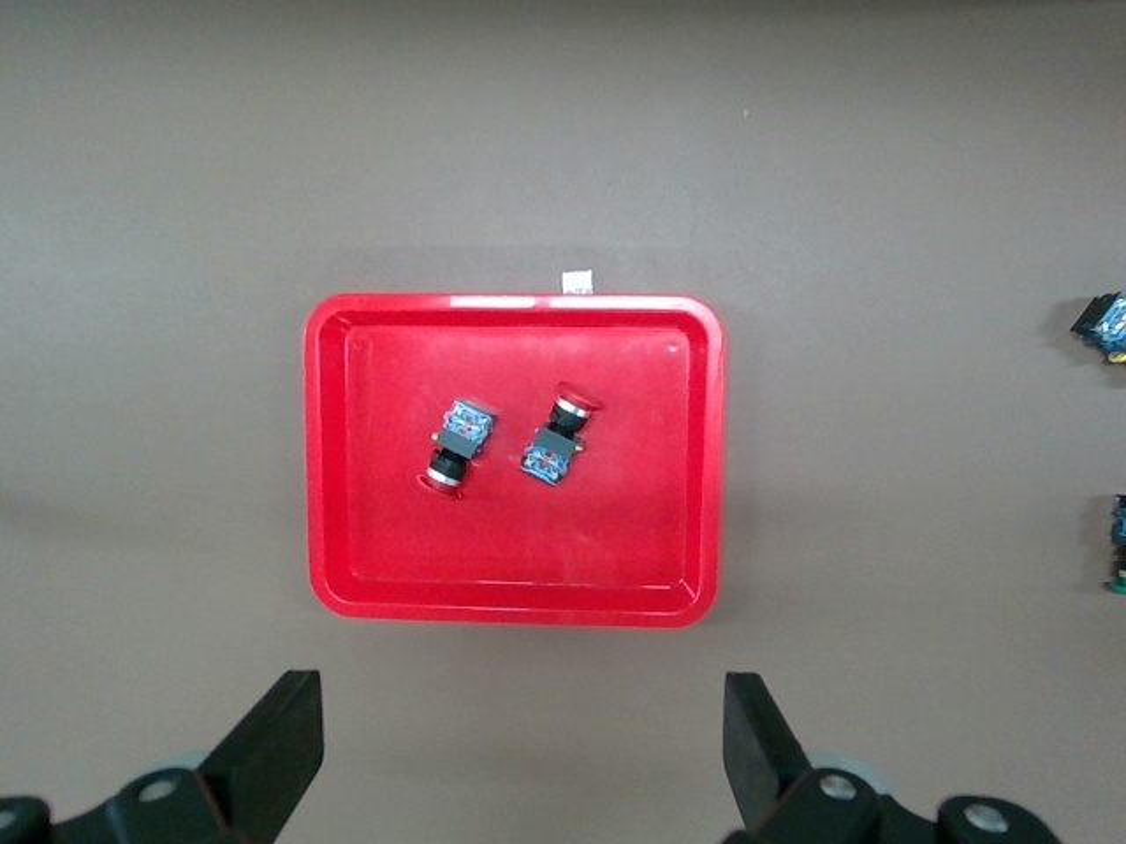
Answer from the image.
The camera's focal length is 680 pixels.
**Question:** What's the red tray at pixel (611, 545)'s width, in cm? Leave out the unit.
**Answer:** 33.1

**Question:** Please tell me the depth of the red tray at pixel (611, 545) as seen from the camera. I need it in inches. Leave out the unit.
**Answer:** 22.5

